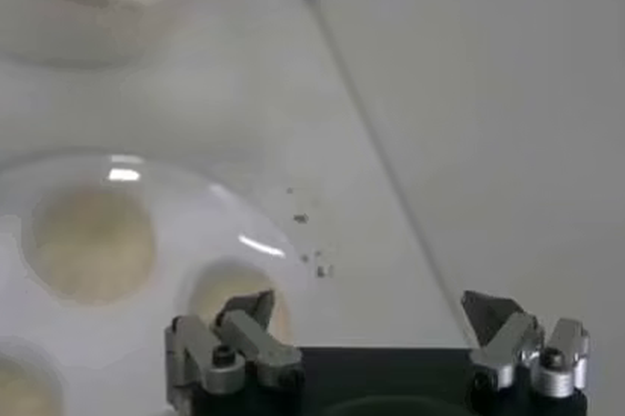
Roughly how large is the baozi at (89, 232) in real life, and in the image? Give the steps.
Actual size ~ 8.4 cm
Endpoints: (89, 185), (89, 304)
Apparent size = 304 - 185 = 119 px
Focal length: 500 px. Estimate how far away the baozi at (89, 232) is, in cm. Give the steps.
Distance = focal length * actual size / apparent size = 500 * 8.4 / 119 = 35.3 cm
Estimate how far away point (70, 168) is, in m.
0.353
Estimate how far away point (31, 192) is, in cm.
33.4
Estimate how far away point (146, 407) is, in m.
0.329
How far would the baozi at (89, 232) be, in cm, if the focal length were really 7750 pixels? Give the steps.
Distance = focal length * actual size / apparent size = 7750 * 8.4 / 119 = 547.1 cm
